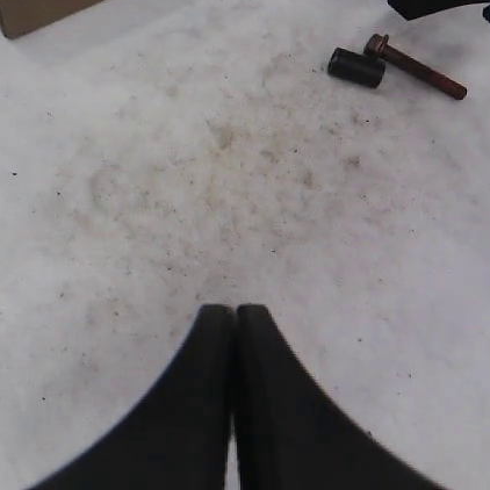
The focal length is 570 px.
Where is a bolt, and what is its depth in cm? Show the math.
Position in the image: (377, 48)
Endpoints: (369, 41), (465, 89)
Span in the image = sqrt((465 - 369)**2 + (89 - 41)**2) = 107 px
Physical span ~ 7.2 cm
Depth = focal length * physical span / span in the image = 570 * 7.2 / 107 = 38.4 cm
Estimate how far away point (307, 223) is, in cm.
33.7
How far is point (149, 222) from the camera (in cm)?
32.0
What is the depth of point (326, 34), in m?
0.395
